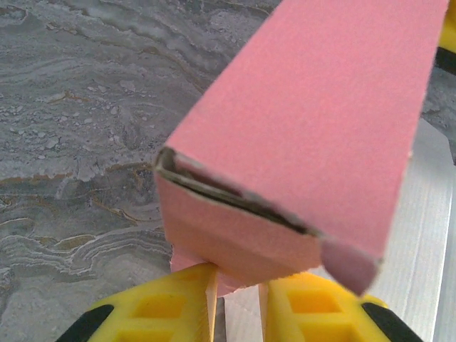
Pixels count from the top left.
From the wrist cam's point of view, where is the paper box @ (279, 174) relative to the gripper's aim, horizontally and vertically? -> right: 5 mm; up: 56 mm
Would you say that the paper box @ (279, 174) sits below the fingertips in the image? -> no
